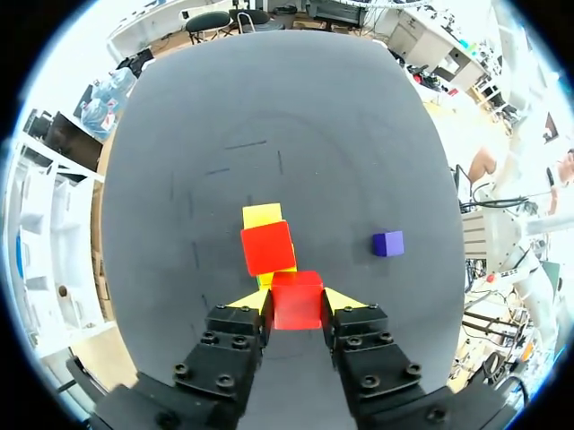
| the red cube seen at (267, 248) width, estimated | 2.9 centimetres |
| the purple cube seen at (387, 244) distance from viewpoint | 21.5 centimetres |
| depth of the red cube seen at (267, 248) | 11.4 centimetres |
